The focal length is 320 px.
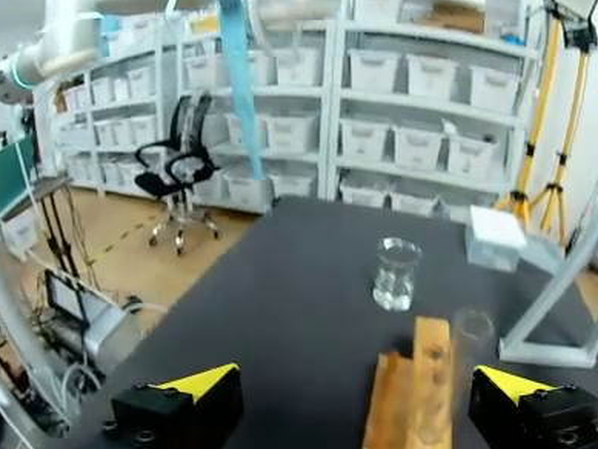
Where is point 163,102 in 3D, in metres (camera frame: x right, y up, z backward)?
(-1.107, 0.975, -2.309)

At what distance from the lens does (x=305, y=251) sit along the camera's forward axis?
0.60 meters

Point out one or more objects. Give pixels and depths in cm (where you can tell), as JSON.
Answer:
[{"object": "clear glass beaker", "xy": [395, 274]}, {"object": "white tip box", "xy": [494, 236], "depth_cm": 51.3}, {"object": "clear glass test tube", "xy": [469, 339]}]

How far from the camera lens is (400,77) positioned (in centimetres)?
168.5

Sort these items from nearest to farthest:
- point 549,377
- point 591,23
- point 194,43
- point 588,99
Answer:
point 549,377 < point 591,23 < point 588,99 < point 194,43

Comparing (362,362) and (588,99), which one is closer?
(362,362)

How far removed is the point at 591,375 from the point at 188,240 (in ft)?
7.35

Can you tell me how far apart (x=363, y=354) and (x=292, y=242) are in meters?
0.30

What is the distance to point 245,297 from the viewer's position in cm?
48.3

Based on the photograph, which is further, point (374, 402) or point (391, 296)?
point (391, 296)

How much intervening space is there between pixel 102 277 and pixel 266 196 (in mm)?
1266

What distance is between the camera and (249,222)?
239.5 cm

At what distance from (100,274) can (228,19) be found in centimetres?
220.7

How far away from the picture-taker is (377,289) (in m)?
0.46

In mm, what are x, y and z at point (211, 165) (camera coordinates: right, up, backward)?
(-574, 385, -2035)

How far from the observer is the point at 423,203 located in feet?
6.34

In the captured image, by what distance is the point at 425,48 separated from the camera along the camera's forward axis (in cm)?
182.2

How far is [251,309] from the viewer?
459mm
